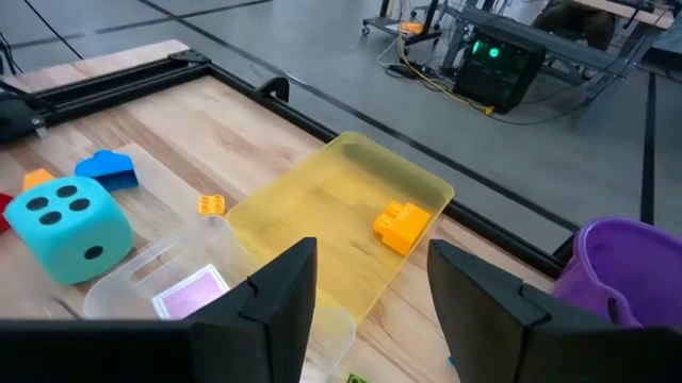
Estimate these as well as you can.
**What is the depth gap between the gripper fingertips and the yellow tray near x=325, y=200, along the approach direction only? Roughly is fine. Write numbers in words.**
Thirty-eight centimetres.

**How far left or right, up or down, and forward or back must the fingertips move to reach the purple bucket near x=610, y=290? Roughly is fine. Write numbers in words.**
Right twenty-two centimetres / down twelve centimetres / forward fifteen centimetres.

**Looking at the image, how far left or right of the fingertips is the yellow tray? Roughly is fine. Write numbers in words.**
Left four centimetres.

